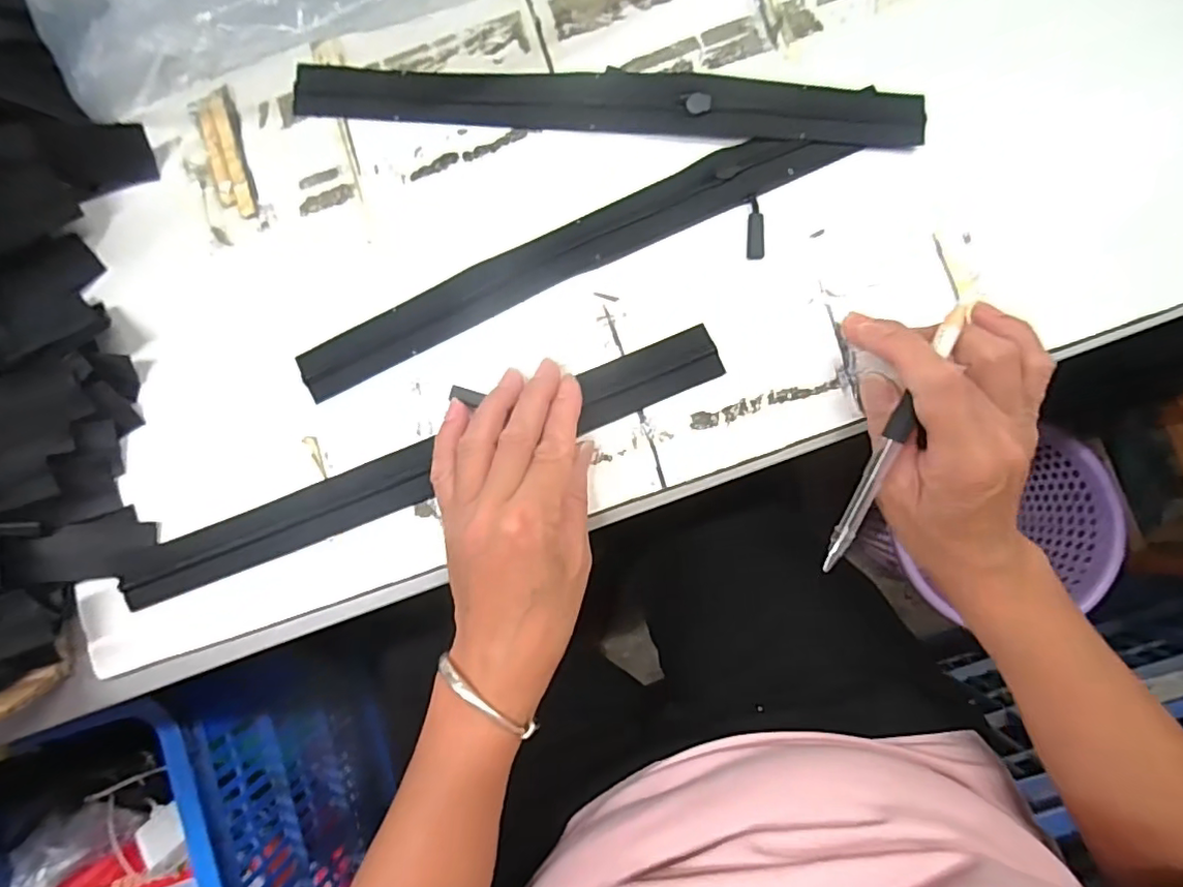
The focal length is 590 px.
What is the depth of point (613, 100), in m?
0.331
